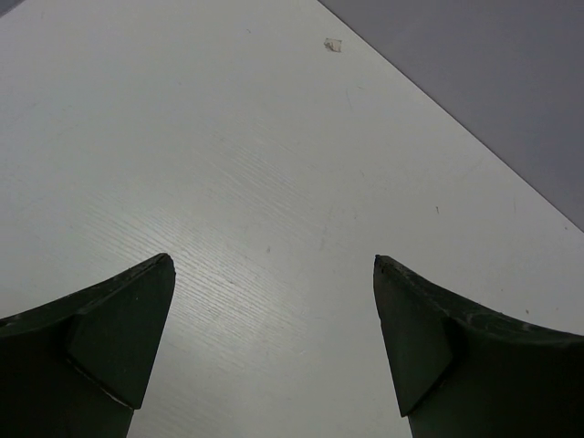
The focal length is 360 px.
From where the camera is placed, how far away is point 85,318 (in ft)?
0.278

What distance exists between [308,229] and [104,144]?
0.718 feet

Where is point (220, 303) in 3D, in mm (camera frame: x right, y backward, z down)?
(-60, -334, 75)

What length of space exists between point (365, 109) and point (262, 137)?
0.166 m

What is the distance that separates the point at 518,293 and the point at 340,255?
0.305m

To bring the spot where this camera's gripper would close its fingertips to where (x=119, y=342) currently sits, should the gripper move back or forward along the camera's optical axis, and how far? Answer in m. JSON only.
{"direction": "back", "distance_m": 0.048}

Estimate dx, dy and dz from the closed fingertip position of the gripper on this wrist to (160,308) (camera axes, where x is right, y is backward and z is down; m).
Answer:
(-0.042, 0.016, 0.016)

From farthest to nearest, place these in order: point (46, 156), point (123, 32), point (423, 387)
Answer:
point (123, 32) > point (46, 156) > point (423, 387)

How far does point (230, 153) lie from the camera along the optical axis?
38.0 cm

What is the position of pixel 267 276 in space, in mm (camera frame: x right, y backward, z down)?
(-17, -360, 55)

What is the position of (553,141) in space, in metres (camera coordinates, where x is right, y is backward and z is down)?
(0.395, -0.522, -0.119)

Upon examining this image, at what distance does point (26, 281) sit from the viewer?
27.6 centimetres

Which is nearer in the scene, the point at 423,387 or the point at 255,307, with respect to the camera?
the point at 423,387

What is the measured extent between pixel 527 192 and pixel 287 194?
446mm

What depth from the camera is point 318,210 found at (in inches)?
16.04

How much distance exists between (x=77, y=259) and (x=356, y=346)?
0.926 feet

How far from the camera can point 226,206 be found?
14.25 inches

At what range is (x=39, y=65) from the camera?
323mm

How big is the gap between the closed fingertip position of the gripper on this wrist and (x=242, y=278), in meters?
0.206

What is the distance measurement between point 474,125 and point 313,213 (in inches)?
13.26

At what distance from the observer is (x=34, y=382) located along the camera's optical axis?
68 millimetres

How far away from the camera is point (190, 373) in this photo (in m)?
0.307

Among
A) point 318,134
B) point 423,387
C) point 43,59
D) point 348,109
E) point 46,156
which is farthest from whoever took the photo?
point 348,109

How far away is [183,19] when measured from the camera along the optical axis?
40.0 cm

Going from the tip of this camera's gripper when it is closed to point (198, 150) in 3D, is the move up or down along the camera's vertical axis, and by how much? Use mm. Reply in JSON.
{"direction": "up", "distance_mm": 91}

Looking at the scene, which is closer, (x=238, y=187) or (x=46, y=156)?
(x=46, y=156)

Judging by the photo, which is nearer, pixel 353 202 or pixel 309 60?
pixel 353 202
